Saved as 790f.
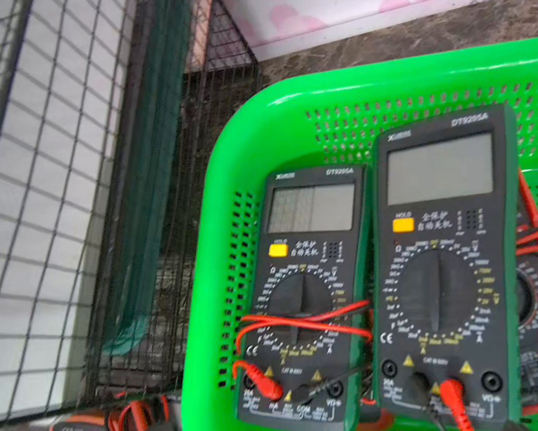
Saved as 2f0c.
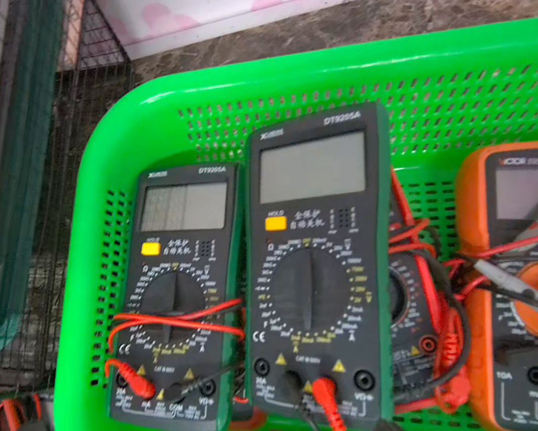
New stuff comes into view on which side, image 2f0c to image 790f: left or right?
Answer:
left
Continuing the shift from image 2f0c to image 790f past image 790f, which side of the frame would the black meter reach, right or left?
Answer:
right
